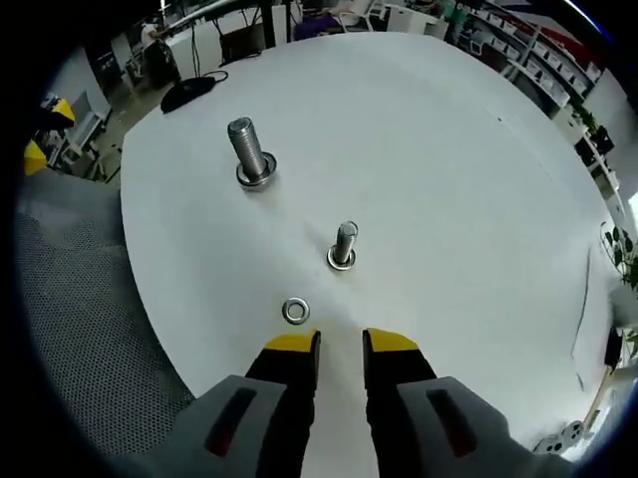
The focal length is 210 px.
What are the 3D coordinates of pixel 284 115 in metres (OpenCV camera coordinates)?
(-0.057, -0.147, 0.217)

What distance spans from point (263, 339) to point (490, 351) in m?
0.20

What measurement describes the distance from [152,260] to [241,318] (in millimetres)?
114

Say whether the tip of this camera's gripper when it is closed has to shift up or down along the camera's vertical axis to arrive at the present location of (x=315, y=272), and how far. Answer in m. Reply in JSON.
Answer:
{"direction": "up", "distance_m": 0.030}

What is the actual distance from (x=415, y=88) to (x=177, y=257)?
396 millimetres

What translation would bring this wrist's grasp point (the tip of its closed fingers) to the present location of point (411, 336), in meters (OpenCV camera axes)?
(0.047, 0.018, 0.009)

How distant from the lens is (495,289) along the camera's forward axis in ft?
0.49

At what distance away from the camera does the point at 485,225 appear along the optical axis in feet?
0.57

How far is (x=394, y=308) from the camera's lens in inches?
5.67

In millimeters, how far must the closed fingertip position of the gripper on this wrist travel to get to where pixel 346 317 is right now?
13

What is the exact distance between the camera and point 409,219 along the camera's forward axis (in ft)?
0.56

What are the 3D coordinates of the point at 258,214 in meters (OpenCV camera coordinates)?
(-0.061, -0.019, 0.167)

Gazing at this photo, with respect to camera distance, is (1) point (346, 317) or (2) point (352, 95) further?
(2) point (352, 95)

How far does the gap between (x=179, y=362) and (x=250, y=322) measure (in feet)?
0.27

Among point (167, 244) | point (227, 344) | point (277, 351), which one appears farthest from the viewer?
point (167, 244)

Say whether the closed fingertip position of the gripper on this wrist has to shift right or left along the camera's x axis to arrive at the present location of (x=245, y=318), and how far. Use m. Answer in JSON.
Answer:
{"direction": "left", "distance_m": 0.075}

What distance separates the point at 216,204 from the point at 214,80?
282mm

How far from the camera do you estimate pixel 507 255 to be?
0.533 ft

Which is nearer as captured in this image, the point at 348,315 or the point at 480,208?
the point at 348,315

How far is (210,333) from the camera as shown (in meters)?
0.13

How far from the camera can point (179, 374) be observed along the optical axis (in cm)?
11.2

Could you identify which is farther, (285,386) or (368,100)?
(368,100)

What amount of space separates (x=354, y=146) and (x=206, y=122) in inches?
7.95

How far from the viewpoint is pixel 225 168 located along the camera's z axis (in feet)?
0.61

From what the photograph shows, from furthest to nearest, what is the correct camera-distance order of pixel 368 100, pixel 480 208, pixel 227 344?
pixel 368 100, pixel 480 208, pixel 227 344

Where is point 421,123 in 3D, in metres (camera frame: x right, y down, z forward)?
(0.112, -0.144, 0.222)

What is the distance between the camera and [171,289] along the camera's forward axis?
0.14 metres
